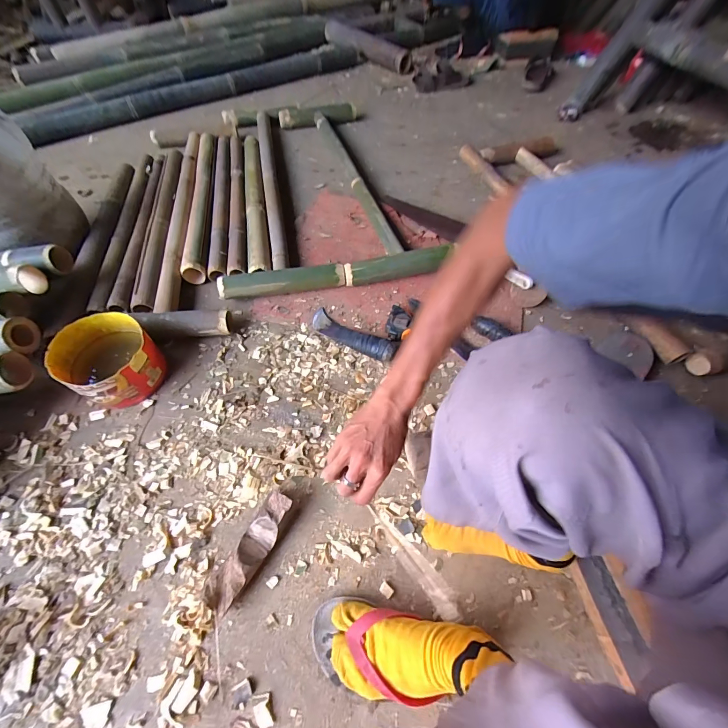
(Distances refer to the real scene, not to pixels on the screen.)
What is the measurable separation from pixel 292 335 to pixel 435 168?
0.731 metres

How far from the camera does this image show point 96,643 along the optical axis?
0.435 meters

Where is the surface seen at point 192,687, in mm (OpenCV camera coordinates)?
(-211, 398, 415)

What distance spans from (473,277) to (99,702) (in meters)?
0.654

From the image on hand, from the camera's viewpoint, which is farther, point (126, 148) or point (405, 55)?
point (405, 55)

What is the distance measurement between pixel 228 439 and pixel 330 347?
25.5 cm

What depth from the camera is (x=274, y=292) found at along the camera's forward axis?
0.748 m

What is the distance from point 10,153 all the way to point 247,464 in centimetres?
73.6

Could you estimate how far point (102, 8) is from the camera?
1679mm

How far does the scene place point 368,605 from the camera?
451 millimetres

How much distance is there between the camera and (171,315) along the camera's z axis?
67.2 cm

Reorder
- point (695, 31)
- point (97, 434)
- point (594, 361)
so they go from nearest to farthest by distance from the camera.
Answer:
point (594, 361) < point (97, 434) < point (695, 31)

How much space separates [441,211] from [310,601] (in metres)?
0.898

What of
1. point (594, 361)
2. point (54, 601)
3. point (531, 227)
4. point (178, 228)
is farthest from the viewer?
point (178, 228)

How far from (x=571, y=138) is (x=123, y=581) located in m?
1.487

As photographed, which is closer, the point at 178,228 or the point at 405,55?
the point at 178,228

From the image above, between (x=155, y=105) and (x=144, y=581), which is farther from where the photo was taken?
(x=155, y=105)

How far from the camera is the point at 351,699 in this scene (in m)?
0.417

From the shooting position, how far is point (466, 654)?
359 mm

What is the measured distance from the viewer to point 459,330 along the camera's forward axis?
1.205ft

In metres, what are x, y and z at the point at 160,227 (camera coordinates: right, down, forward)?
(-0.491, -0.329, 0.827)

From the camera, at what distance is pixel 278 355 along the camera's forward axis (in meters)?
0.681

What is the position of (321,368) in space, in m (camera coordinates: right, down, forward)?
(-0.083, 0.010, 0.670)
